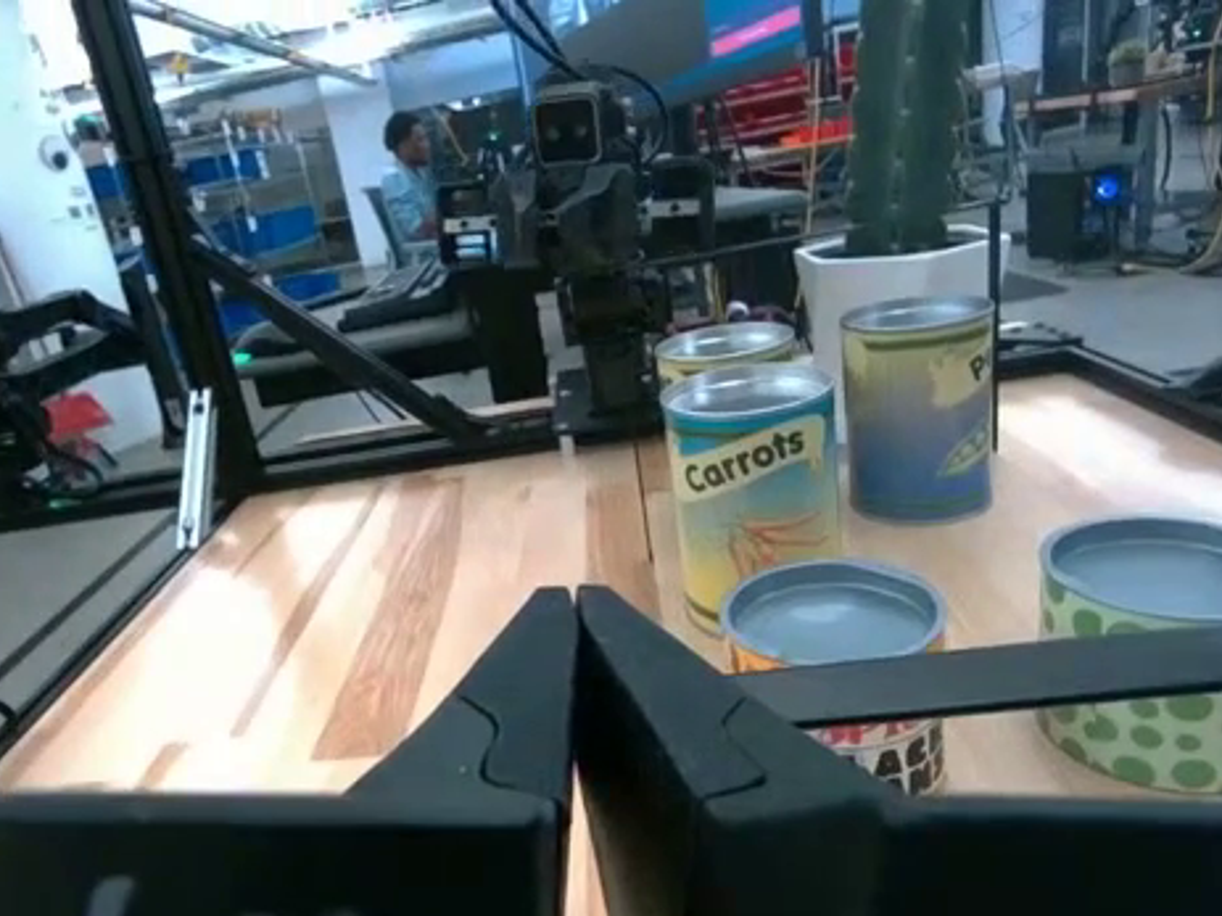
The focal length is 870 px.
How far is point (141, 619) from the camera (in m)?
0.597
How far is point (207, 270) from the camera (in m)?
0.764
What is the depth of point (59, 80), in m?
3.904
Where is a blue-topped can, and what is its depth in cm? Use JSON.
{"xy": [914, 341], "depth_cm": 40.3}
